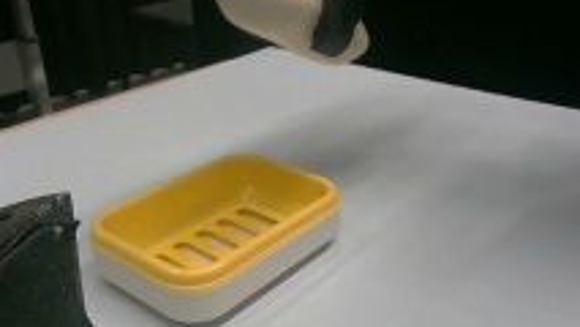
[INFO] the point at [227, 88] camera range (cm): 65.6
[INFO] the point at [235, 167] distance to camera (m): 0.395
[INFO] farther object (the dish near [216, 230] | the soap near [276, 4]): dish
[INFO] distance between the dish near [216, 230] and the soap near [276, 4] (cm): 15.1
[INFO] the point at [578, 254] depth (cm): 35.2
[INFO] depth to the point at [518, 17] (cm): 67.7
